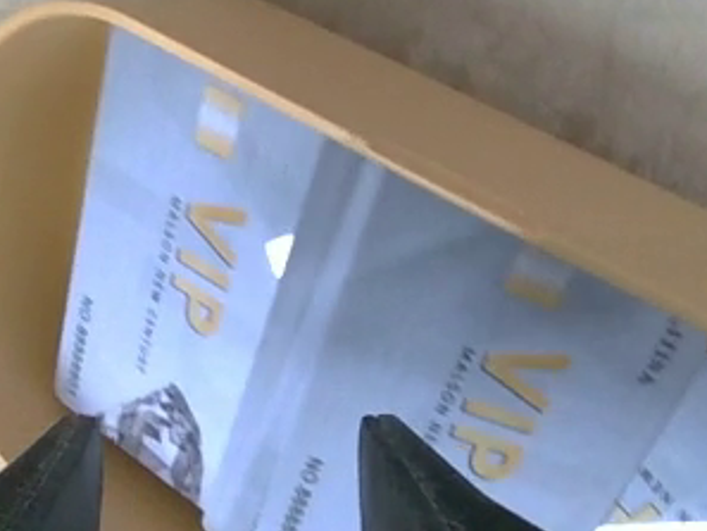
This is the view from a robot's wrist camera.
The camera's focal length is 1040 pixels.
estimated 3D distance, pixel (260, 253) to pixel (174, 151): 24 mm
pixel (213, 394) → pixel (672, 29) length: 93 mm
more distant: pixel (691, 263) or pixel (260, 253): pixel (260, 253)
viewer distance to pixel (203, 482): 188 mm
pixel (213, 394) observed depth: 180 mm
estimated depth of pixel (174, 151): 173 mm
